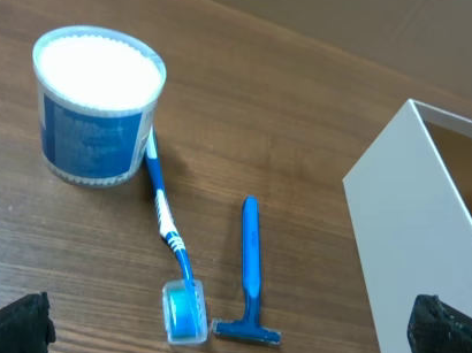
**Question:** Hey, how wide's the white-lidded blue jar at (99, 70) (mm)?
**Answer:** about 71mm

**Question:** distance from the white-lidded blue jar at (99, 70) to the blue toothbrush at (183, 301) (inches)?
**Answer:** about 6.0in

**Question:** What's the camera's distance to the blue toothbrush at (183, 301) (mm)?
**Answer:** about 226mm

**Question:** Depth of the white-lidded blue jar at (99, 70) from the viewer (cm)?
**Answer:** about 23.3cm

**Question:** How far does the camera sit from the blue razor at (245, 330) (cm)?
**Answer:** about 22.9cm

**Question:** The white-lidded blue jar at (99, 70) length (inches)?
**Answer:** about 4.3in

